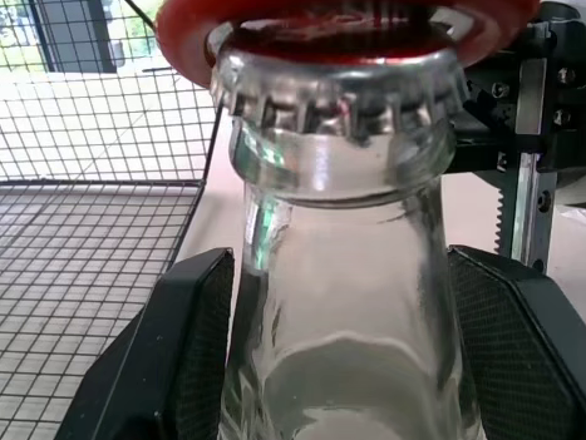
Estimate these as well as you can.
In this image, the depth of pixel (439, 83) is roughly 6.6 cm.
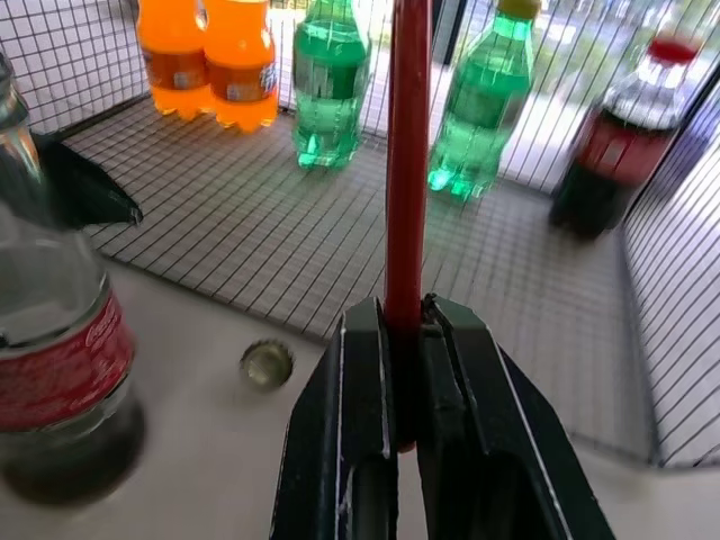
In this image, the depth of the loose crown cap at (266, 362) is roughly 24.2 cm.
